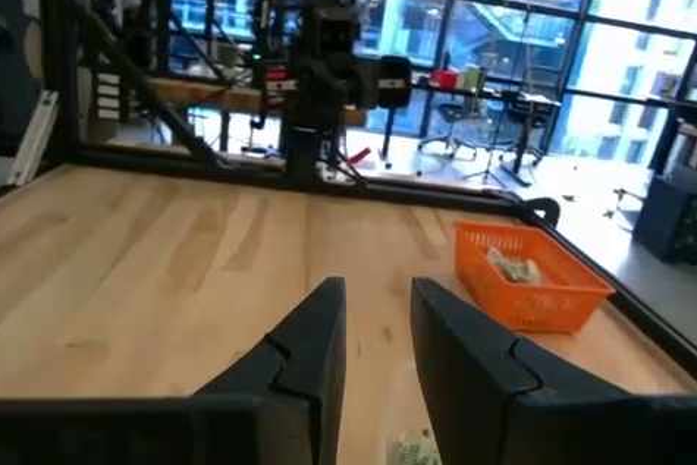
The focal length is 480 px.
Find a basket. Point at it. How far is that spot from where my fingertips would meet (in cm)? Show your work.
Where the fingertips would meet: at (391, 303), depth ~ 10.9 cm
Basket: at (553, 305), depth ~ 43.9 cm
Forward = object depth - fingertip depth = 43.9 - 10.9 = 33.0 cm
Right of the fingertips ~ 18.2 cm
Down from the fingertips ~ 5.9 cm
Distance = sqrt(forward**2 + right**2 + down**2) = sqrt(33.0**2 + 18.2**2 + 5.9**2) = 38.1 cm
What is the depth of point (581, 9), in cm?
417.8
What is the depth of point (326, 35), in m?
0.570
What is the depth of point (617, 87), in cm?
435.5
